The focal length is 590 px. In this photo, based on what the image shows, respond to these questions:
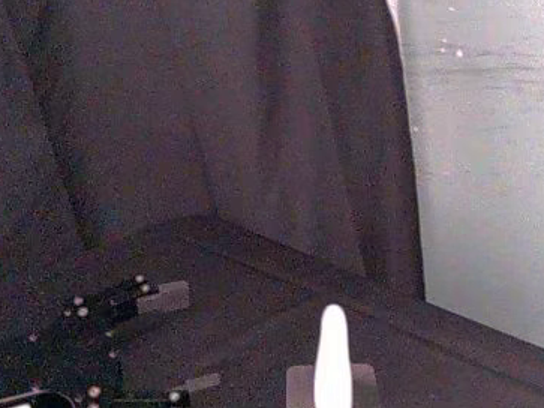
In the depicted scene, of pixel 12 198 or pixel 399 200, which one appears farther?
pixel 399 200

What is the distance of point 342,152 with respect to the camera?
0.898 meters

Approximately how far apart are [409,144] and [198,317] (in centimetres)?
43.8

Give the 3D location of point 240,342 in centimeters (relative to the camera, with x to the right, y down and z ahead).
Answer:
(-2.9, 12.7, 55.4)

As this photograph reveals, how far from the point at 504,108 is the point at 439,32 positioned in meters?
0.139

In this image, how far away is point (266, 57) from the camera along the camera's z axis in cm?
83.2

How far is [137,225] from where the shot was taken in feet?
2.792

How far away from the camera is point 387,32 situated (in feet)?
2.700

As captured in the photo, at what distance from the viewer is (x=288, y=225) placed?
927mm

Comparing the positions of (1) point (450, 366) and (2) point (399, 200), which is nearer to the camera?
(1) point (450, 366)

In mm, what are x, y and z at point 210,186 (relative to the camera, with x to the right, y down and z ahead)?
(-91, -27, 883)

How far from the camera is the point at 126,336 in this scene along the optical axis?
60.0 cm

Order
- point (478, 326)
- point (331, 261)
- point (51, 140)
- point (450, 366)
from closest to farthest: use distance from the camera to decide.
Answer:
point (450, 366), point (478, 326), point (51, 140), point (331, 261)

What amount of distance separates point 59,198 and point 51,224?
3.5 cm

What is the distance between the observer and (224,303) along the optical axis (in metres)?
0.621

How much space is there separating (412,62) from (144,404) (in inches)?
26.48

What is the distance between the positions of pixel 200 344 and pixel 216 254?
186mm

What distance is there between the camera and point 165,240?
801mm

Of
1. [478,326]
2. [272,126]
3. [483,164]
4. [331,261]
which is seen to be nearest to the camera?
[478,326]

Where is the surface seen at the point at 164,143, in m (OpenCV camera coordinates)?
(-0.151, -0.086, 0.829)

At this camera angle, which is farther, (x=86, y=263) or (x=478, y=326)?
(x=86, y=263)

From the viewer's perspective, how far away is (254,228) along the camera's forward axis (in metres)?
0.917

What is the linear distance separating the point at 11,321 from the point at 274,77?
46.3 centimetres
